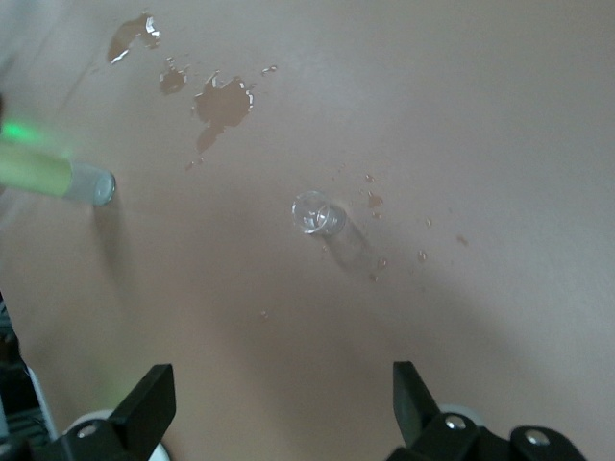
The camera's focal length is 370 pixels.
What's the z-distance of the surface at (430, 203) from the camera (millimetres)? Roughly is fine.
443 millimeters
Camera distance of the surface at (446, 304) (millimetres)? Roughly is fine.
421 millimeters
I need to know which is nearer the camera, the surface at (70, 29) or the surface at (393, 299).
the surface at (393, 299)
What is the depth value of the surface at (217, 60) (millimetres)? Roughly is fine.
640 millimeters
